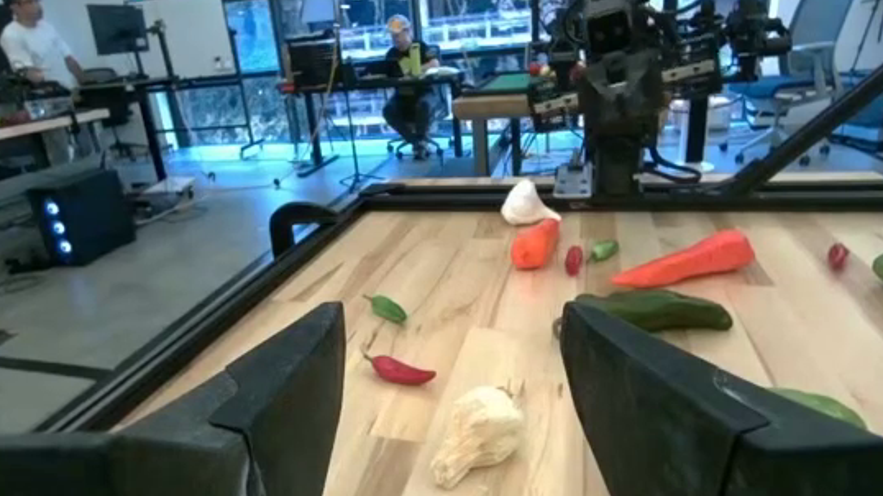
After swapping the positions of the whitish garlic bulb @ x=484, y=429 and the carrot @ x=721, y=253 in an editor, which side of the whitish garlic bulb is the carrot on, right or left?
left
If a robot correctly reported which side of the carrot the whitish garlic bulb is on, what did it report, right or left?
left
